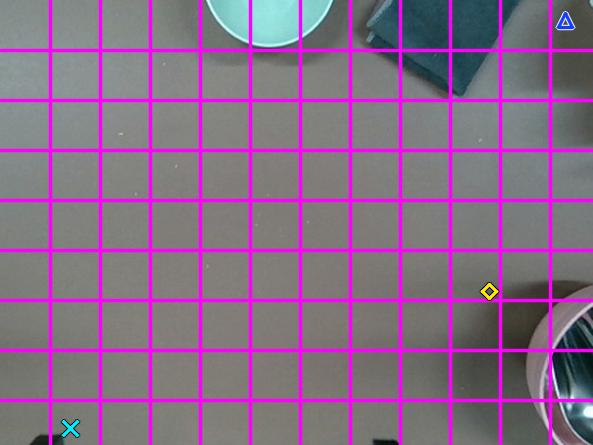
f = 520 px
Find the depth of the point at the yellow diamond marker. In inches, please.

Roughly 23.1 inches.

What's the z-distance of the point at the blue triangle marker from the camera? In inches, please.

The depth is 21.8 inches.

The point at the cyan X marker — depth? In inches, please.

It's 22.7 inches away.

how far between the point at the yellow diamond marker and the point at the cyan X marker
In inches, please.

My estimate is 19.8 inches.

